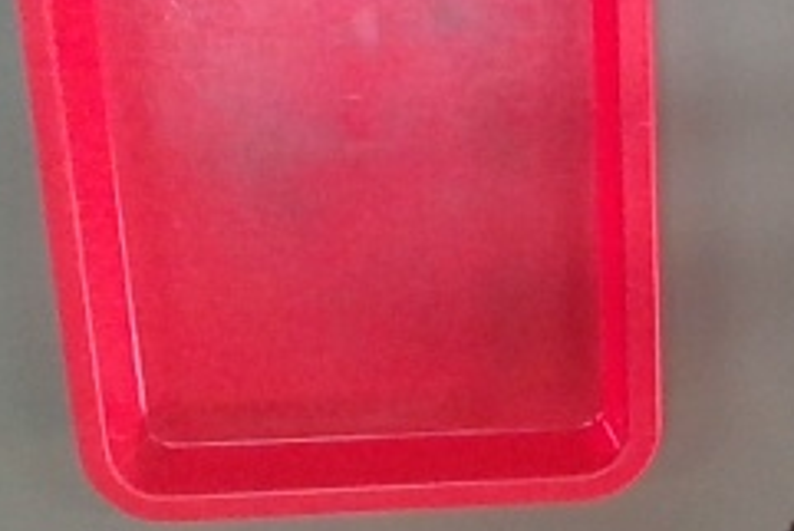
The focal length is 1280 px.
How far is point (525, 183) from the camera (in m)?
0.58
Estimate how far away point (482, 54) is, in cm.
56.8
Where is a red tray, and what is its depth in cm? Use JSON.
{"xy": [337, 4], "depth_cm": 56.1}
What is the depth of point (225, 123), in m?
0.57
